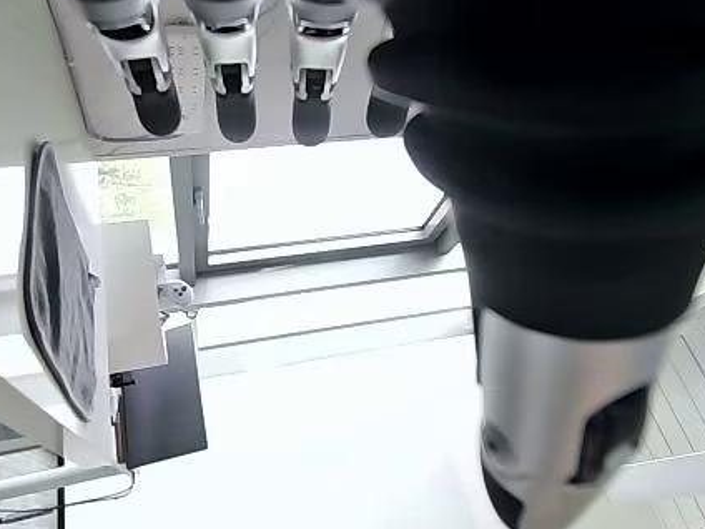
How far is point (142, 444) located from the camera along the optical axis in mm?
1305

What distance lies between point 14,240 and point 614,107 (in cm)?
44.0

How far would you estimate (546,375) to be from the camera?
7.5 cm

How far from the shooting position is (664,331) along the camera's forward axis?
0.233ft

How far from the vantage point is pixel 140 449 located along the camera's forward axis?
1300mm

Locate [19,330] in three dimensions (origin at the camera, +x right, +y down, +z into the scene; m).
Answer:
(-0.252, 0.050, 0.372)

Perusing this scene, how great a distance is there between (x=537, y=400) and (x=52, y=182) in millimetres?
589

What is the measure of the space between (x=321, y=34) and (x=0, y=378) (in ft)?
1.08

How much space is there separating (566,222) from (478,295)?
2.0 centimetres

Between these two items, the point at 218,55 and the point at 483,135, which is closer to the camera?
the point at 483,135

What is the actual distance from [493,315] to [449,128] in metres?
0.03

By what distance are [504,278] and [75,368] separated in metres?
0.59

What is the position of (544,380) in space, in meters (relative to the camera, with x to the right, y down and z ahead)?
(0.026, 0.016, 0.076)

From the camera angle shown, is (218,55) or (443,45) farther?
(218,55)

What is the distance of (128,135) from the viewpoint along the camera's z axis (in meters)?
0.89

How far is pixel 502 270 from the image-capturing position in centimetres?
6.7

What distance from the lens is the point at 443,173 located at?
0.06 m

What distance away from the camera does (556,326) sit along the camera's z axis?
6.9 cm

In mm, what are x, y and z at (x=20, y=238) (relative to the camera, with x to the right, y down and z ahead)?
(-273, -21, 403)

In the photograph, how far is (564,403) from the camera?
0.08 metres
